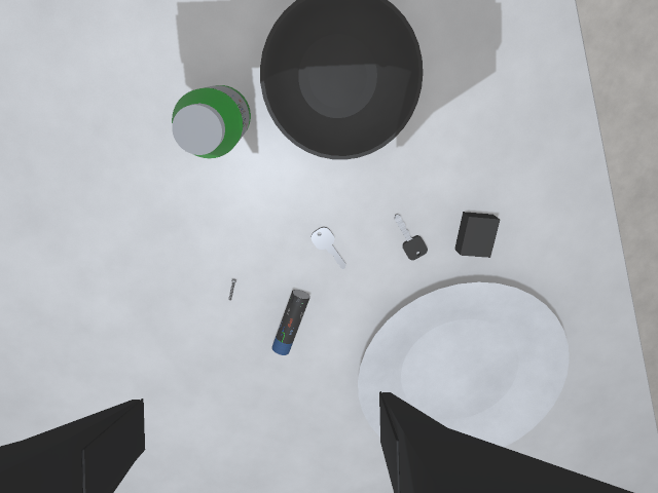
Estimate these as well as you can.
Q: Please report the distance between the lens and the block @ (x=477, y=234).
A: 0.418 m
Q: Which is the closer of the two, the bottle @ (x=210, y=120) or the bolt @ (x=231, y=290)?
A: the bottle
Q: So how far is the block @ (x=477, y=234) from the bowl @ (x=341, y=75)?
A: 0.185 m
Q: What's nearer the camera in this picture, the battery @ (x=290, y=321) or the bowl @ (x=341, y=75)?
A: the bowl
Q: What's the camera's distance to the plate @ (x=470, y=361)?
A: 0.483 m
Q: What depth would a depth sensor at the camera report for the key @ (x=327, y=243)?
A: 0.424 m
Q: What is the distance between the camera and the surface at (x=107, y=149)?
A: 0.383 m
Q: Guess how far the surface at (x=278, y=163) is from the lens.
A: 0.397 m
